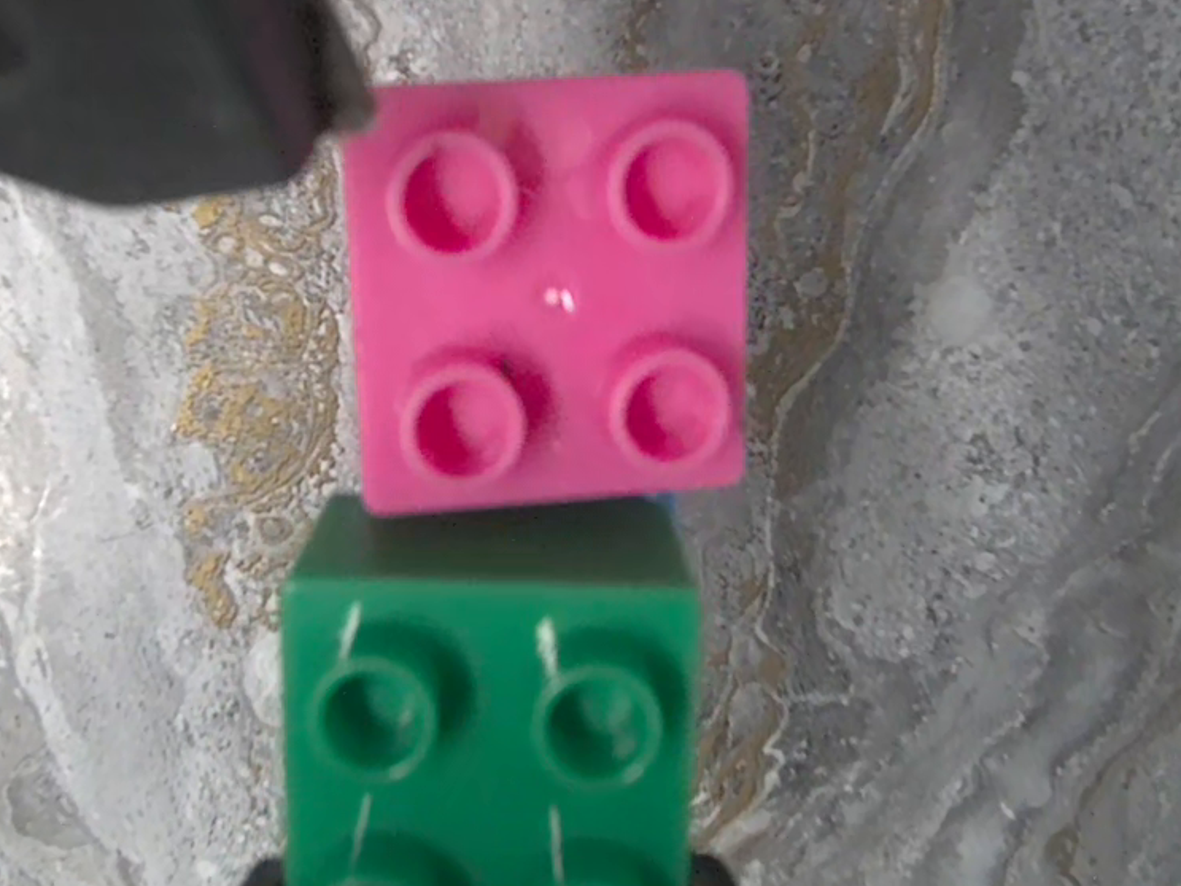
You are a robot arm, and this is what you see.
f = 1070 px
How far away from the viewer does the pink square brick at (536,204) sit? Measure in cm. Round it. Approximately 8 centimeters.
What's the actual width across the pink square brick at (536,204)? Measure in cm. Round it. Approximately 3 centimeters.
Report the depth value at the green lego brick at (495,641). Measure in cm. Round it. Approximately 8 centimeters.
